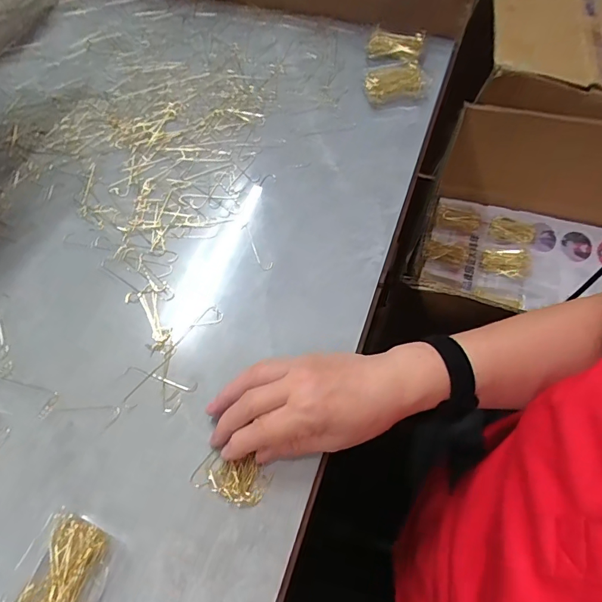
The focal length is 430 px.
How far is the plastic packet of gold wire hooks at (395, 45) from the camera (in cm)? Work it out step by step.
Endpoints: (367, 42), (422, 49)
True size ≈ 7.0 cm
Apparent size = √((422 − 367)² + (49 − 42)²) = 55 px
Depth = focal length × true size / apparent size = 430 × 7.0 / 55 = 54.7 cm
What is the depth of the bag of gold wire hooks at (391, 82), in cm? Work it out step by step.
Endpoints: (364, 89), (426, 78)
True size ≈ 7.7 cm
Apparent size = √((426 − 364)² + (89 − 78)²) = 63 px
Depth = focal length × true size / apparent size = 430 × 7.7 / 63 = 52.6 cm
